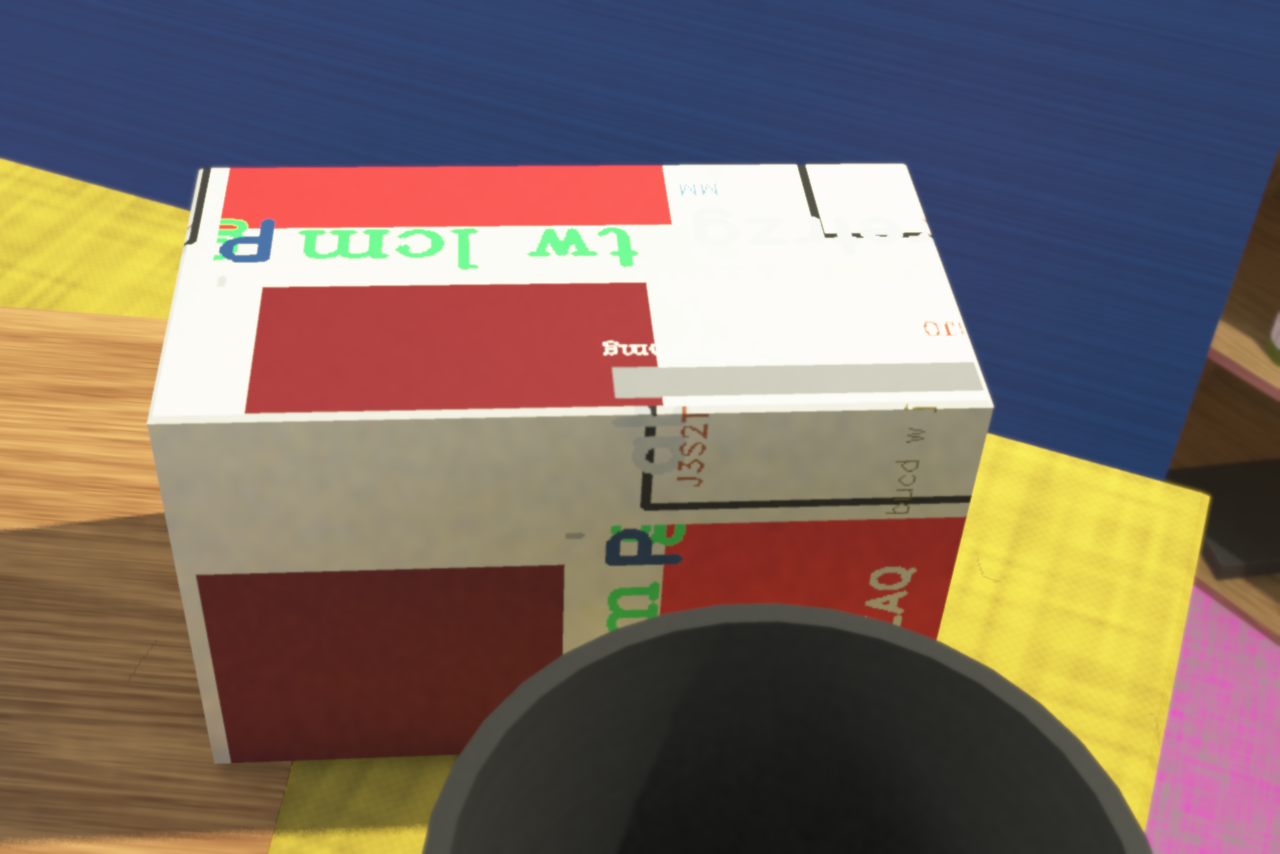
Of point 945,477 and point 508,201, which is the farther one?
point 508,201

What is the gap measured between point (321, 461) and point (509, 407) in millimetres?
29

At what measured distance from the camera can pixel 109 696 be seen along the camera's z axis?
0.983ft

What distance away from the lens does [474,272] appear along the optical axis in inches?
10.48

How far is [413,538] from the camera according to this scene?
0.257 metres

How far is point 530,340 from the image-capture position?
254mm

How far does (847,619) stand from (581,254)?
89 mm

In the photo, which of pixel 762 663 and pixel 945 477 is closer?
pixel 762 663

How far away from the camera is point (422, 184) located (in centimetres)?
28.4

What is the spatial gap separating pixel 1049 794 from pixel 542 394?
92mm

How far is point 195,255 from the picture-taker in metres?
0.266

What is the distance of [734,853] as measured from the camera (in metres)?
0.229

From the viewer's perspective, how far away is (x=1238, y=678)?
1.451 metres

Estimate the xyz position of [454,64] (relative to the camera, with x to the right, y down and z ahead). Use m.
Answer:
(-0.080, -0.157, 0.729)

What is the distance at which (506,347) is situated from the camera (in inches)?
9.94

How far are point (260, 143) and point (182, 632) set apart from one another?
527mm

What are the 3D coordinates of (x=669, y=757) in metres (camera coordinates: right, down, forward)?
(0.004, 0.043, 0.216)

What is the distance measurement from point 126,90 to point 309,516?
61.8 cm

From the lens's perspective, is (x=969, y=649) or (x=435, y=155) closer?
(x=969, y=649)

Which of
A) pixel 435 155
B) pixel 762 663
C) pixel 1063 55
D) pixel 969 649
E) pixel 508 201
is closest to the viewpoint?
pixel 762 663

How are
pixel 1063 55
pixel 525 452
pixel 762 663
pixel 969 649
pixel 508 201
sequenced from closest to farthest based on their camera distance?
pixel 762 663, pixel 525 452, pixel 508 201, pixel 969 649, pixel 1063 55

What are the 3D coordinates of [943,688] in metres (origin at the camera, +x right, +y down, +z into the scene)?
(0.037, 0.032, 0.204)

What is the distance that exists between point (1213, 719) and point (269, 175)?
128.8 centimetres
